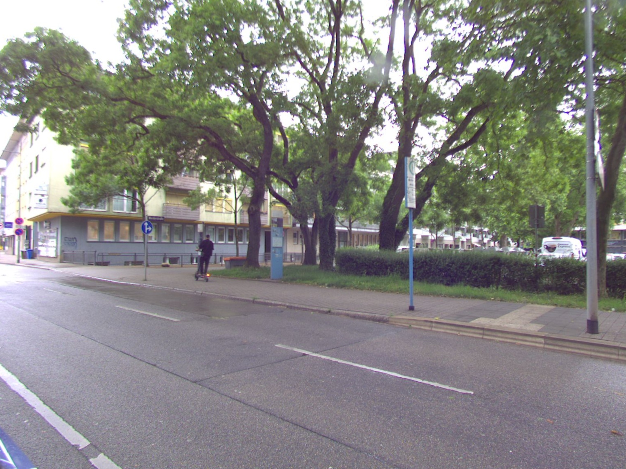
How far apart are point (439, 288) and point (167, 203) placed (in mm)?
31874

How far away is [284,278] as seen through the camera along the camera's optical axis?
17535mm

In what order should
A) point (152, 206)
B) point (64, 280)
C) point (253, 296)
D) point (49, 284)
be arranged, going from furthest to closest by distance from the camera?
point (152, 206)
point (64, 280)
point (49, 284)
point (253, 296)

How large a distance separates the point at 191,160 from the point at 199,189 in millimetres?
10041

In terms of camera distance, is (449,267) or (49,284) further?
(49,284)

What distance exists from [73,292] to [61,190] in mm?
21634

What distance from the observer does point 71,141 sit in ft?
67.3

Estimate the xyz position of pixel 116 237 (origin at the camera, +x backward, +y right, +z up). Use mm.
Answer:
(-35610, -16939, -262)

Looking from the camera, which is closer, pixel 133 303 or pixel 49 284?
pixel 133 303

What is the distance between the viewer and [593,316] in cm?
814

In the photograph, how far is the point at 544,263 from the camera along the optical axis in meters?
12.7

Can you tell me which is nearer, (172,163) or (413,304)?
(413,304)

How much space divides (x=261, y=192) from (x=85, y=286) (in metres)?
8.72

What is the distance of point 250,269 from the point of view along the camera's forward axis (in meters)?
19.0

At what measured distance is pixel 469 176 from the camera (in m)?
20.5

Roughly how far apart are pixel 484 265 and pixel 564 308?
14.7ft

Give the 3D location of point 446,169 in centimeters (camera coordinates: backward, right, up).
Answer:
(-2023, 666, 313)

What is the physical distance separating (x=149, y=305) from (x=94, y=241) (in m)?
27.4

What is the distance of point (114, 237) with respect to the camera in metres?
35.5

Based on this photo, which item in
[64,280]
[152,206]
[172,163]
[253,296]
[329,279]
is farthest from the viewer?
[152,206]

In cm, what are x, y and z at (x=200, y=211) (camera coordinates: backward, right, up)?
(-4089, -1120, 228)

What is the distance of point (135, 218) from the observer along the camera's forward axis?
35.6 m

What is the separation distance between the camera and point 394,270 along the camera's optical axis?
1569 cm
